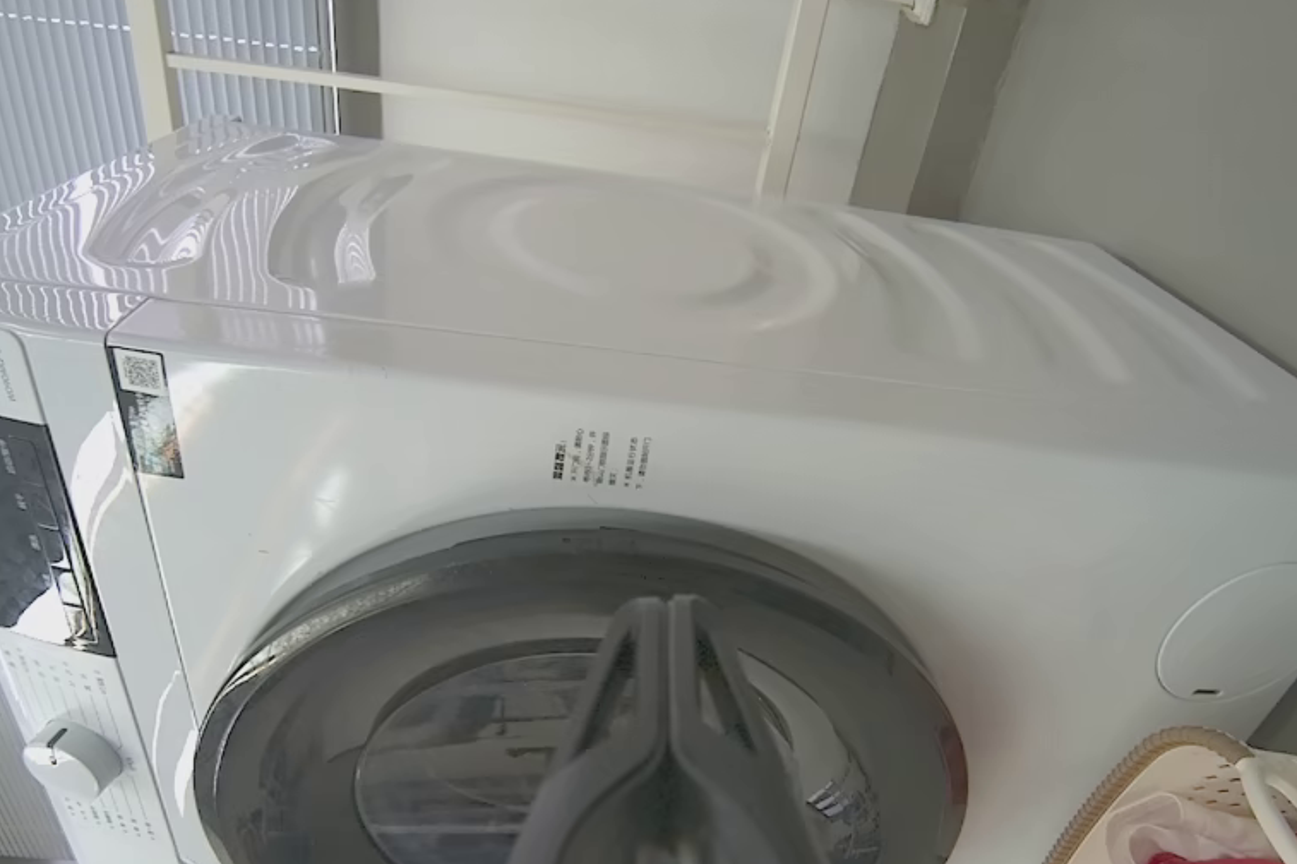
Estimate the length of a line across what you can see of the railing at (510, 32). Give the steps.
True span ~ 87.3 cm
Edges: (131, 32), (821, 32)
Apparent span = 821 - 131 = 690 px
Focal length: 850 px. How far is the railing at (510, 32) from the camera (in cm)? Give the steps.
Distance from the camera = focal length * true span / apparent span = 850 * 87.3 / 690 = 107.5 cm
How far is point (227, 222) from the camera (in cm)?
53.2
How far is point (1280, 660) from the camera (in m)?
0.512
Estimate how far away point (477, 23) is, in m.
1.167
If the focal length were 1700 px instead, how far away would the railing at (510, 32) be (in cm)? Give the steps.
Distance from the camera = focal length * true span / apparent span = 1700 * 87.3 / 690 = 215.1 cm
